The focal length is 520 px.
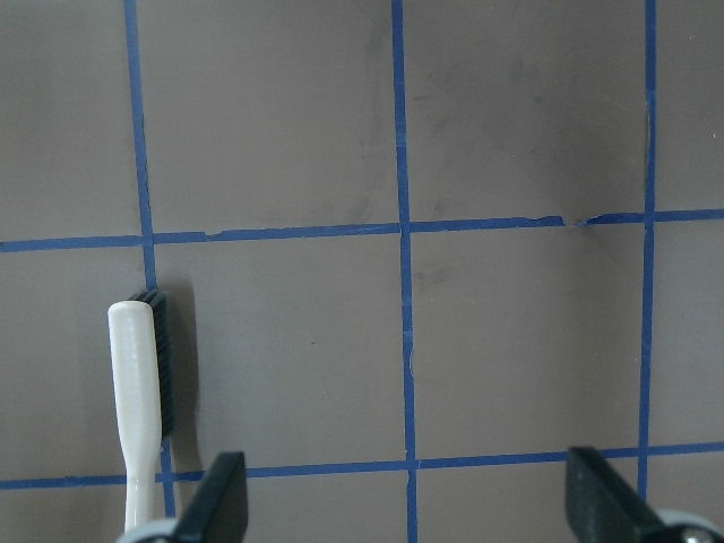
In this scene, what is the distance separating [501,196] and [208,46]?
0.996 feet

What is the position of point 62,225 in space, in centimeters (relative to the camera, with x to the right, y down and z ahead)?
(-28.7, -4.0, 48.9)

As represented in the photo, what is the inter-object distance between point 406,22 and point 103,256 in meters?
0.36

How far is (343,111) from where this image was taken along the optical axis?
0.48 meters

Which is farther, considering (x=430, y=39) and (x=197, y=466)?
(x=197, y=466)

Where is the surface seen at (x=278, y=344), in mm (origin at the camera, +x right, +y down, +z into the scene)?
(-87, 75, 510)

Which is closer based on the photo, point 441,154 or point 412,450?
point 441,154

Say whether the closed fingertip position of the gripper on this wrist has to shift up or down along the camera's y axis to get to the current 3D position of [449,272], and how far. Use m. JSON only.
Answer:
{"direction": "up", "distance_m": 0.056}

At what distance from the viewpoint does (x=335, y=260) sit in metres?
0.50

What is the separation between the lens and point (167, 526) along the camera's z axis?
0.51 m

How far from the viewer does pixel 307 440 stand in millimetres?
522

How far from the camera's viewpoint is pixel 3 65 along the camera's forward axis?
46.7 centimetres

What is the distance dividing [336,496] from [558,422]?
23.6 centimetres

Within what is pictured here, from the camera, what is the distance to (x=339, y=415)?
52.0cm

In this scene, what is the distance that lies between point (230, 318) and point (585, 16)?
1.434ft

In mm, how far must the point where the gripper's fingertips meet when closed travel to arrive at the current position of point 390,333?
352

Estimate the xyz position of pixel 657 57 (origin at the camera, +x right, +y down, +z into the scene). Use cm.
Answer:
(27.0, -19.7, 48.7)

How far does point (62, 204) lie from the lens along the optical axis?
486 mm

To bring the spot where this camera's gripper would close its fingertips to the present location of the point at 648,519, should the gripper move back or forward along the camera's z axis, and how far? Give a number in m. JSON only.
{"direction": "back", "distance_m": 0.050}

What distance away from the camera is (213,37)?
47.3 cm

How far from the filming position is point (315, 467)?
1.726ft

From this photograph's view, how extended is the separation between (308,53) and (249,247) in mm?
187

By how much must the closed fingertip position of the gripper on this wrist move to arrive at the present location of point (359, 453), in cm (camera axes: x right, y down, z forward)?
(-2.0, 12.6, 36.5)

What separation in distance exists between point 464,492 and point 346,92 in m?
0.41

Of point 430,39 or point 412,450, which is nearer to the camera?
point 430,39
